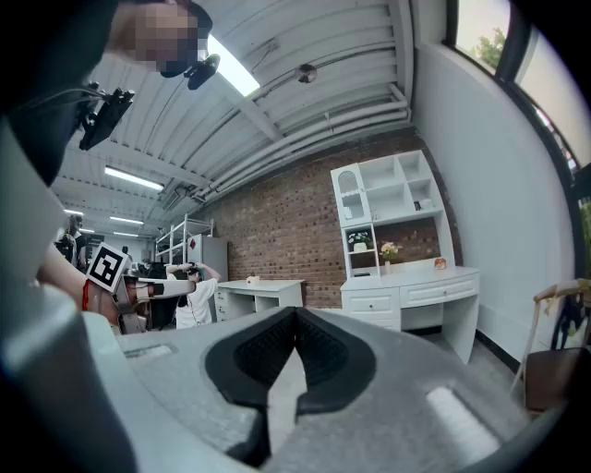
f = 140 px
What's the distance to the spot at <281, 290> from the camera position (metres)? Leave out the unit.
Answer:
1.27
So how far away from us is the spot at <273, 112> in this picture (metres)? Leave out the unit.
Answer:
1.51
how far is the spot at <214, 138> from the spot at <281, 290> in real life
[metres] Leave out the unit.
Answer:
2.40
Along the viewing direction, how far away is the spot at <197, 134> (metres)? Leave out the unit.
Answer:
1.57
Seen from the camera, which is farther off, the spot at <324, 118> or the spot at <186, 195>?
Answer:
spot at <186, 195>
How far back from the lens is the spot at <297, 125> (metres)? Leave out the unit.
Answer:
1.75
